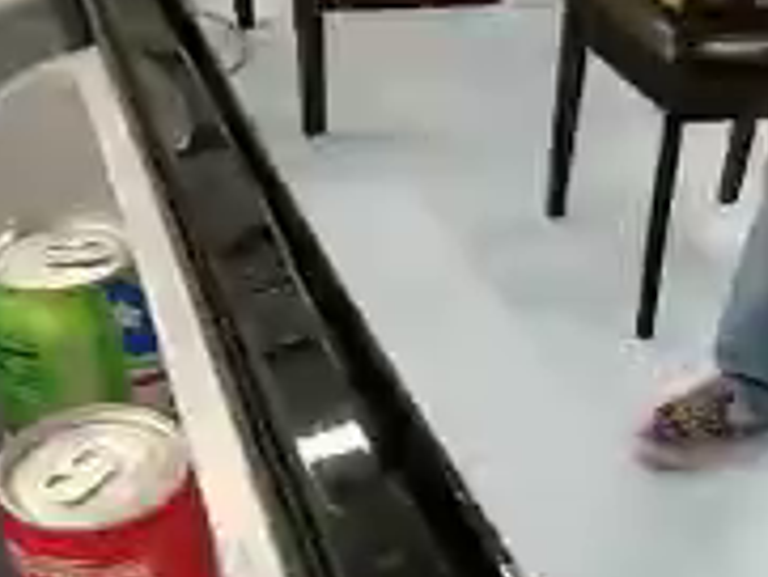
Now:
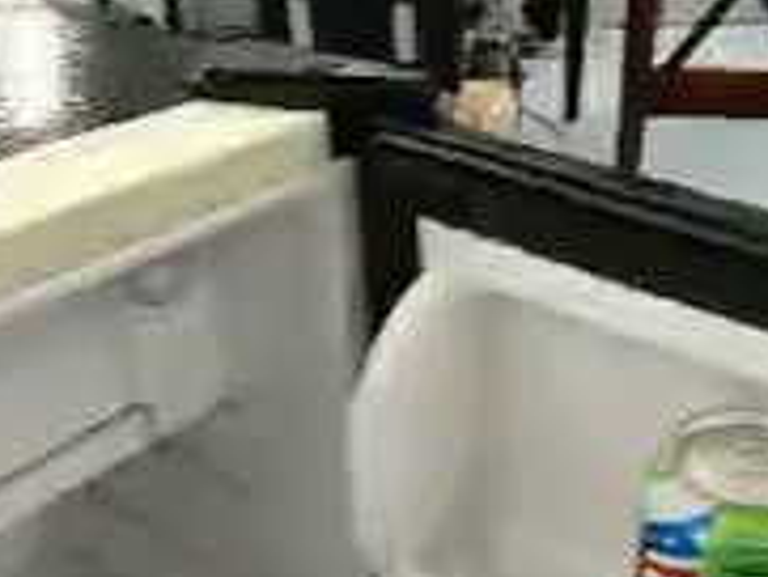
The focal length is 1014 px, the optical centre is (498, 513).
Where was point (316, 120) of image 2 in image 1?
out of view
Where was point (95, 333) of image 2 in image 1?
out of view
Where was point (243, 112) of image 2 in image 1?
out of view
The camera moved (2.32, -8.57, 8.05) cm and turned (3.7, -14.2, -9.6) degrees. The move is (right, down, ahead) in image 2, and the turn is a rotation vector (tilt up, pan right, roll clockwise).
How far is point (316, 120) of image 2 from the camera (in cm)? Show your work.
Match in image 1: out of view, so can't triangulate
Depth by eye ≈ 38.1 cm
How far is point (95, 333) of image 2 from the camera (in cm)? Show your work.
Match in image 1: out of view, so can't triangulate
Depth by eye ≈ 44.8 cm
